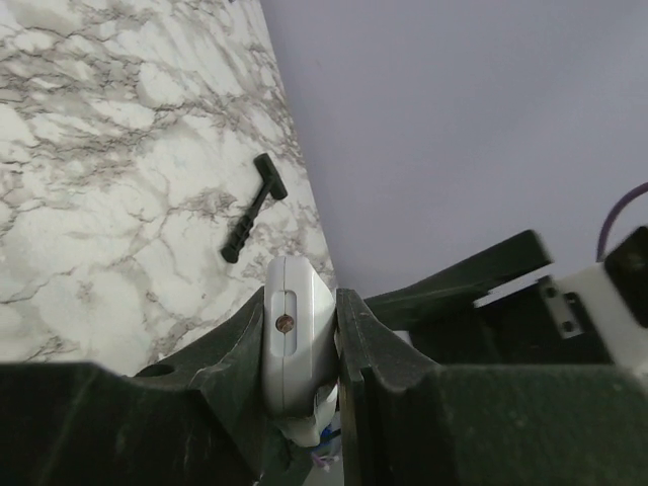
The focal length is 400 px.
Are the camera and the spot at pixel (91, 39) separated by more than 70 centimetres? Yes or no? no
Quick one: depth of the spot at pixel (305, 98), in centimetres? around 80.1 centimetres
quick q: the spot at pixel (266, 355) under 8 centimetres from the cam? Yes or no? no
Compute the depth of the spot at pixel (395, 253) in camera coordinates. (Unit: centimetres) around 78.4 centimetres
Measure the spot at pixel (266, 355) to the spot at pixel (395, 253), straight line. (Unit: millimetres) around 695 millimetres
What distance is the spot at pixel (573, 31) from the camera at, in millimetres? around 645 millimetres
